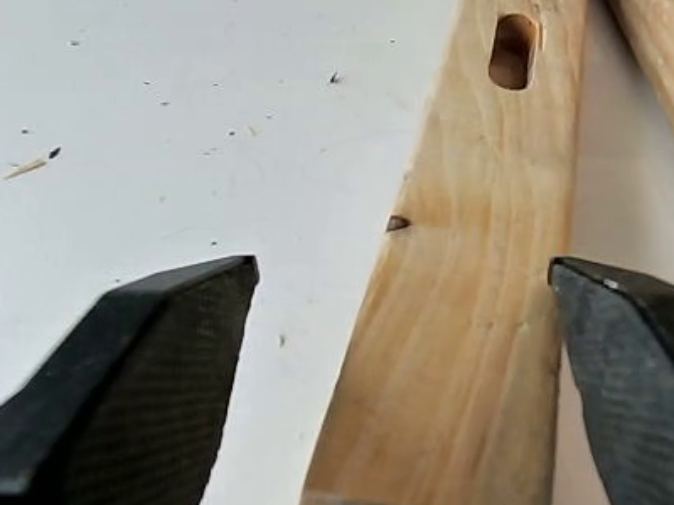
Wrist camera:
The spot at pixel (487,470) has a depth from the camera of 7.6 centimetres.
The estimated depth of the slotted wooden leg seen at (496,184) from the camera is 10.4 centimetres.
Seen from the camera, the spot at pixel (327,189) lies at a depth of 12.8 centimetres.
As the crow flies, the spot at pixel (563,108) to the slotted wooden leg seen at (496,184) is 2.7 centimetres.
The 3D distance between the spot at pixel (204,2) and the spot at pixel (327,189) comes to 8.8 centimetres.
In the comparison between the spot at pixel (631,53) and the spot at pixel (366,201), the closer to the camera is the spot at pixel (366,201).
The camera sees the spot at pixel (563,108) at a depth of 11.1 centimetres.
